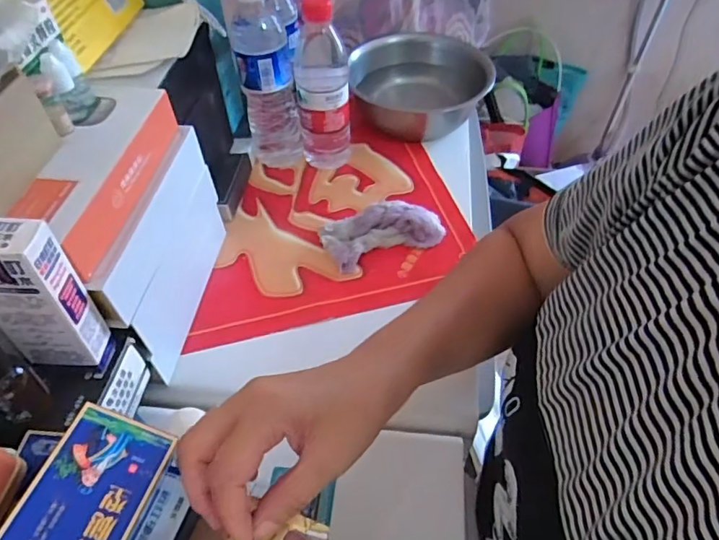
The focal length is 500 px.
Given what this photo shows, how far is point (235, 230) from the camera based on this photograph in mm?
603

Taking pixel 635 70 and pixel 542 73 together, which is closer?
pixel 635 70

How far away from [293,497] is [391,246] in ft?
1.150

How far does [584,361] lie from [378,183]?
1.356 feet

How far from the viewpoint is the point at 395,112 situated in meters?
0.644

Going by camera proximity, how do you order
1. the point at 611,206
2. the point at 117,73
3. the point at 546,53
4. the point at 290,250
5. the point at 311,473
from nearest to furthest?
the point at 311,473, the point at 611,206, the point at 117,73, the point at 290,250, the point at 546,53

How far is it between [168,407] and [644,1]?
1597 millimetres

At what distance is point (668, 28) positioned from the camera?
1.415 metres

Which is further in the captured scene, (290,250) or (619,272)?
(290,250)

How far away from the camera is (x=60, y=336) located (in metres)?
0.350

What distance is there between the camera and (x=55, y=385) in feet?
1.230

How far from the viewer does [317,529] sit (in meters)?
0.279

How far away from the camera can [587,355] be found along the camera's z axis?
0.927 feet

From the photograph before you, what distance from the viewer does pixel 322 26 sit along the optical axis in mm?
542

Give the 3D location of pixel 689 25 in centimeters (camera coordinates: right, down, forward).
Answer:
(94.3, -69.8, 144.0)

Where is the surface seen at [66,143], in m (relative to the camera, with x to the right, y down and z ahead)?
(-0.236, -0.102, 0.406)

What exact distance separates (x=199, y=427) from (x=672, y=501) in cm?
23.1

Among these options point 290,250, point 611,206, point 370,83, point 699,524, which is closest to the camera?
point 699,524

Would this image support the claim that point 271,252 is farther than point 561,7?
No

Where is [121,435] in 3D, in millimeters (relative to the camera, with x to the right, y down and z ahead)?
(-143, 100, 303)

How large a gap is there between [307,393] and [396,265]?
30.7 centimetres

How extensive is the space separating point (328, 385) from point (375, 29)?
2.127ft

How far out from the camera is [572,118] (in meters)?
1.791
